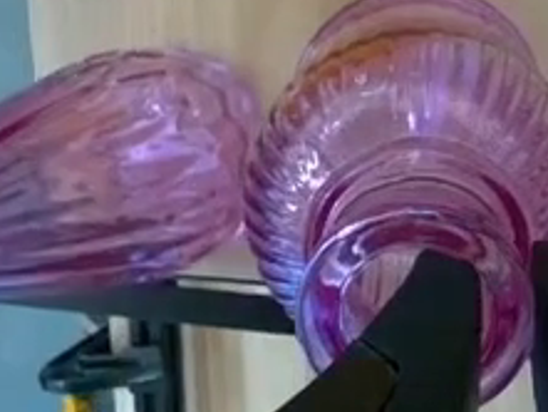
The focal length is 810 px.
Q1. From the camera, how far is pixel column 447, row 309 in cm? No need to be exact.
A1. 8

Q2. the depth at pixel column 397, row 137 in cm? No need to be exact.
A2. 12

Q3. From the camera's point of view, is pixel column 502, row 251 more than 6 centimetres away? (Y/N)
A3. Y.

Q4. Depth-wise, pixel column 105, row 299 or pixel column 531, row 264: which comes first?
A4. pixel column 531, row 264

